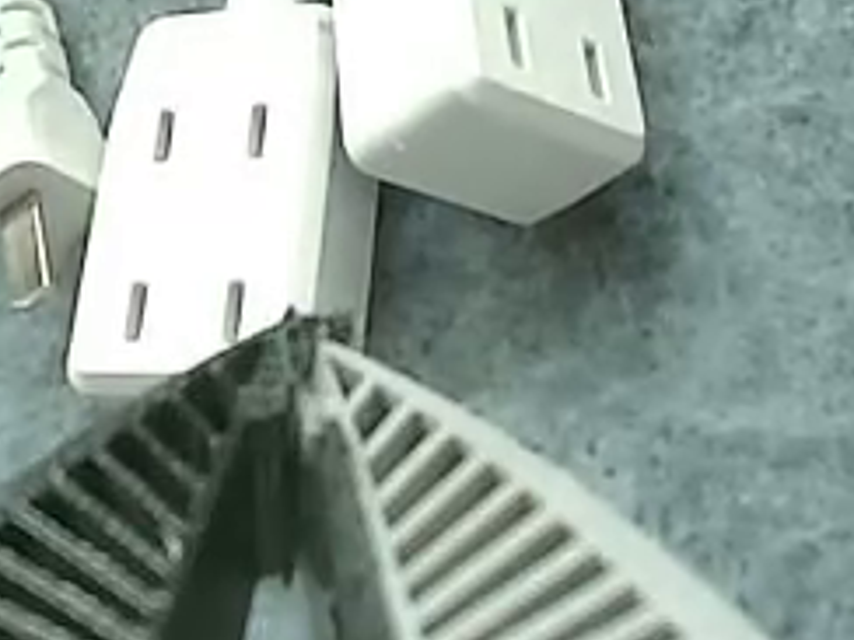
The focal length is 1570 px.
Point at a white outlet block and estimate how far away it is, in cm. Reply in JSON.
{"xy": [211, 180], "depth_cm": 18.0}
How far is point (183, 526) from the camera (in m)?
0.103
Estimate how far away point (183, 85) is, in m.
0.188
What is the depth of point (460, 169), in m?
0.167
